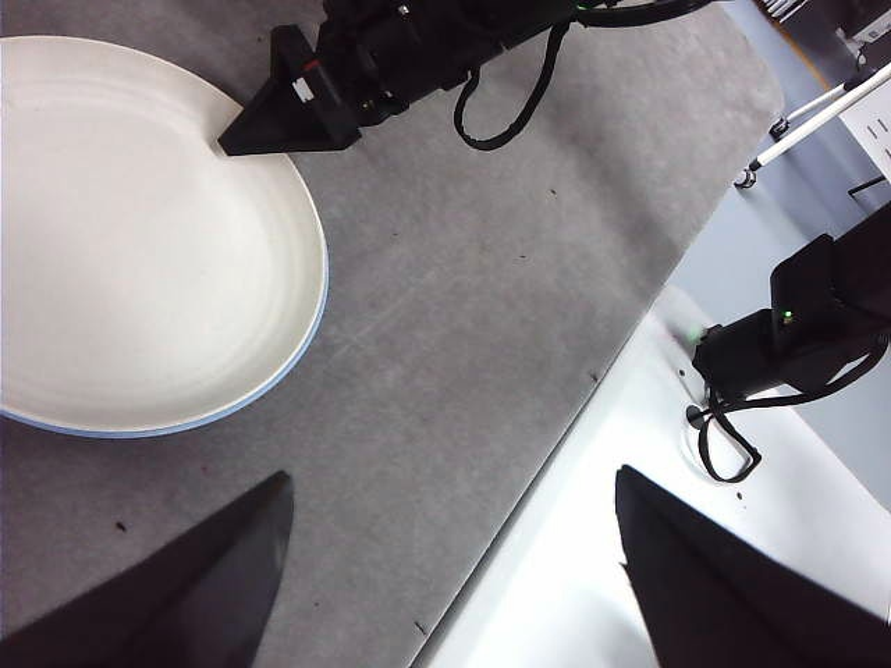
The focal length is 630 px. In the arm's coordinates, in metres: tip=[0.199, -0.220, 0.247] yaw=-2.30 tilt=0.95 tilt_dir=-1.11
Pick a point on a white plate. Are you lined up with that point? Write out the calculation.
White plate: pixel (164, 260)
Spot straight below the gripper: (243, 602)
Gap right in the image ≈ -0.068 m
Gap up in the image ≈ 0.158 m
Image right, in the arm's axes = (cos(yaw), sin(yaw)) = (cos(-2.30), sin(-2.30)) = (-0.666, -0.746)
Image up, in the arm's axes = (-sin(yaw), cos(yaw)) = (0.746, -0.666)
Move = gap right · image right + gap up · image up = -0.068 · (-0.666, -0.746) + 0.158 · (0.746, -0.666) = (0.163, -0.054) m
Target = tip + move = (0.199, -0.220) + (0.163, -0.054) = (0.362, -0.274) m
Distance to move = √(0.163² + (-0.054)²) = 0.172 m
Lined up (within 0.02 m)? 0.172 ≥ 0.02, so no
